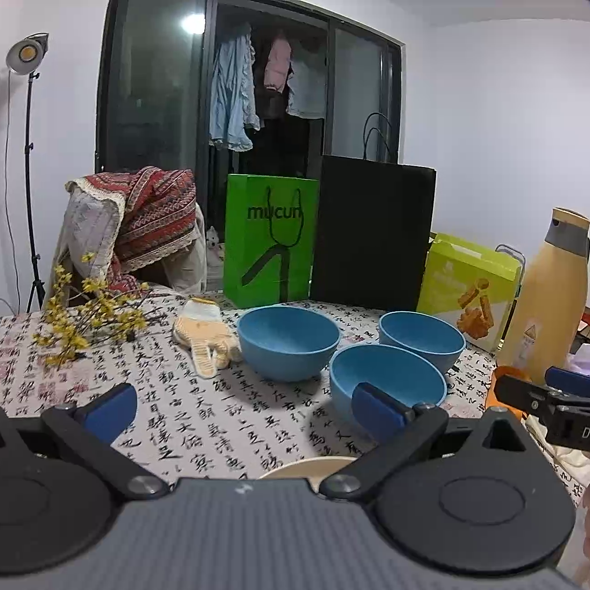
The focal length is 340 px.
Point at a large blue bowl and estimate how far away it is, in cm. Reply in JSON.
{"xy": [277, 330], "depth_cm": 55.8}
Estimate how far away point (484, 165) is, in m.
2.126
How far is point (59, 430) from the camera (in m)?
0.076
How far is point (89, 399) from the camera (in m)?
0.416
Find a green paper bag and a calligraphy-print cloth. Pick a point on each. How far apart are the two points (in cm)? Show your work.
Green paper bag: at (269, 212), depth ≈ 67.0 cm
Calligraphy-print cloth: at (237, 425), depth ≈ 39.8 cm
Difference in the image plane ≈ 33.8 cm
Depth difference = 67.0 − 39.8 = 27.2 cm
Total distance = √(difference in the image plane² + depth difference²) = √(33.8² + 27.2²) = 43.4 cm
